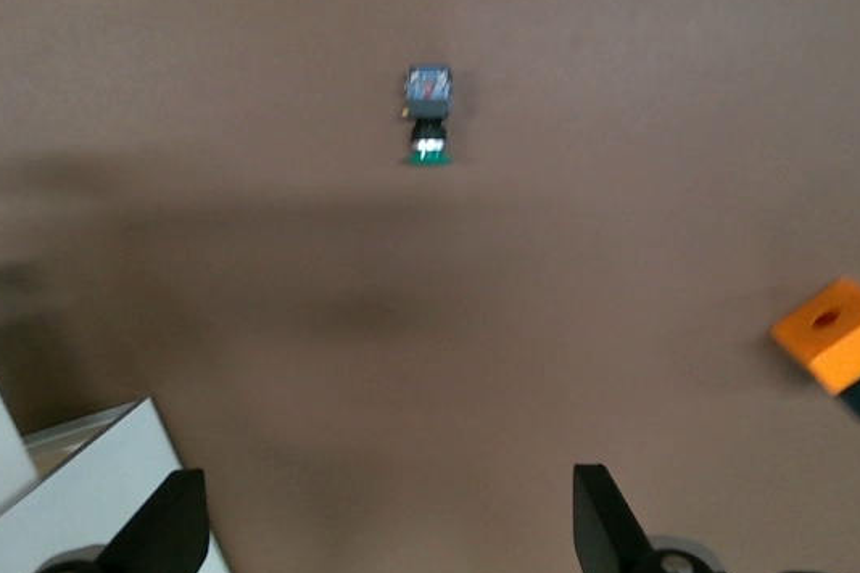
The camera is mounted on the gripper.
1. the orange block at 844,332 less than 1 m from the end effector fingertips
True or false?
True.
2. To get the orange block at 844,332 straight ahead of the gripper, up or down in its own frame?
Down.
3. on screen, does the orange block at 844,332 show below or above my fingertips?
Above.
